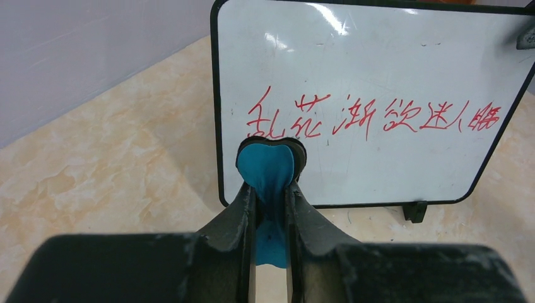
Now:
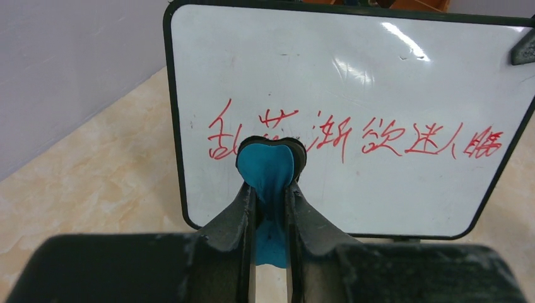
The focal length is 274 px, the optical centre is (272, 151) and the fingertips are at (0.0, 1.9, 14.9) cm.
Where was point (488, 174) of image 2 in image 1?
[487, 144]
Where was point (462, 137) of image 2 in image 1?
[467, 113]
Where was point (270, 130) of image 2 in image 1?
[305, 113]
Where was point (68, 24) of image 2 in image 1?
out of view
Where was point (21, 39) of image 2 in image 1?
out of view
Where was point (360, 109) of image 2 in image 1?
[384, 92]
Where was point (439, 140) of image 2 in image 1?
[448, 116]
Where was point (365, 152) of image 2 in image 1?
[386, 130]
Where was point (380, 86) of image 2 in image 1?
[401, 70]
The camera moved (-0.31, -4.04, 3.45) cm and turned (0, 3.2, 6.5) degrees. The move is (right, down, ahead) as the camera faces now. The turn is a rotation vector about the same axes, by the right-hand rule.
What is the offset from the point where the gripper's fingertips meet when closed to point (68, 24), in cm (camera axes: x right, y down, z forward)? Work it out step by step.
Match in image 1: out of view, so can't triangulate
Depth by eye ≈ 25.9 cm
Right of the camera ≈ -19.6 cm
Down from the camera ≈ -12.2 cm
From the fingertips = (right, down, depth) - fingertips = (-19.6, -12.2, 25.9) - (0.0, 1.9, 14.9) = (-19.6, -14.1, 11.0) cm
Between the fingers? no
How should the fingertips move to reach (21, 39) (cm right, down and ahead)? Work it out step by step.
Match in image 1: out of view, so can't triangulate
Depth by eye ≈ 23.7 cm
Right of the camera ≈ -22.0 cm
Down from the camera ≈ -9.8 cm
From the fingertips = (right, down, depth) - fingertips = (-22.0, -9.8, 23.7) - (0.0, 1.9, 14.9) = (-22.0, -11.7, 8.8) cm
Between the fingers? no
